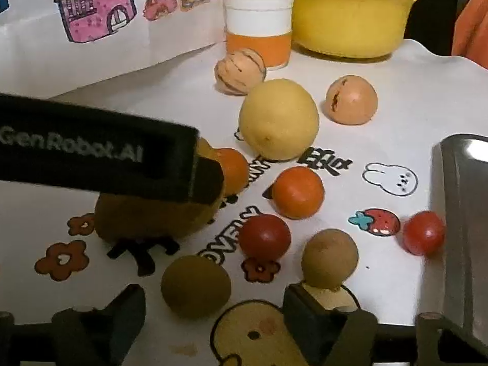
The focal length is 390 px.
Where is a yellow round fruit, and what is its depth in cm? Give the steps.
Position in the image: (279, 114)
Edge pixels: (251, 91), (307, 148)
Span in the image = √((307 - 251)² + (148 - 91)²) = 80 px
Actual span ≈ 5.4 cm
Depth = focal length · actual span / span in the image = 390 · 5.4 / 80 = 26.3 cm
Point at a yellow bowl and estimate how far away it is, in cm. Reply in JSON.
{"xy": [333, 23], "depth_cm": 42.1}
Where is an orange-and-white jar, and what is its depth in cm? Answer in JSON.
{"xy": [259, 6], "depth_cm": 39.0}
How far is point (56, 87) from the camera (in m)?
0.29
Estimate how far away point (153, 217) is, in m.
0.19
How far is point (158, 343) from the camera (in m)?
0.16
